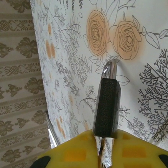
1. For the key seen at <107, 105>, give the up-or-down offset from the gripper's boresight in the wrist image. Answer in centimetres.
The key seen at <107, 105> is 3.0cm up.
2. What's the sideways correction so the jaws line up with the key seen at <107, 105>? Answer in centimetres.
Maybe 0.1cm to the right.
